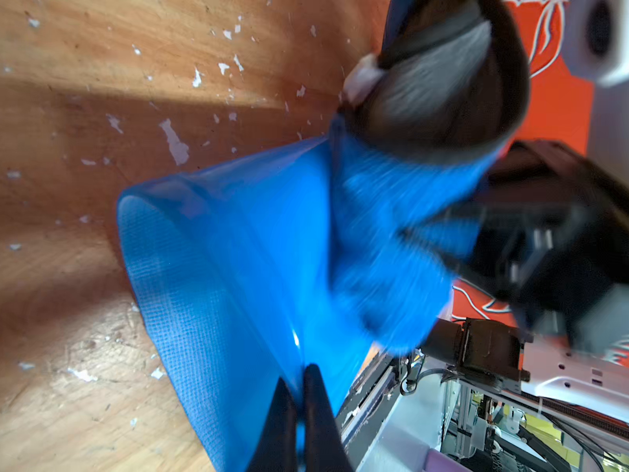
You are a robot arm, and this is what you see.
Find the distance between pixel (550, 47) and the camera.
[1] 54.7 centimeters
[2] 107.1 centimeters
[1]
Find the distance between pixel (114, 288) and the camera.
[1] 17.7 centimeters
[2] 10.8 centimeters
[2]
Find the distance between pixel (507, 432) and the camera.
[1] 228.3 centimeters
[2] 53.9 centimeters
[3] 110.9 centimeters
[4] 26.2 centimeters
[3]
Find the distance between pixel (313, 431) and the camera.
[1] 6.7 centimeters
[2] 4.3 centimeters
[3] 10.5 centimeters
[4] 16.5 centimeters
[1]
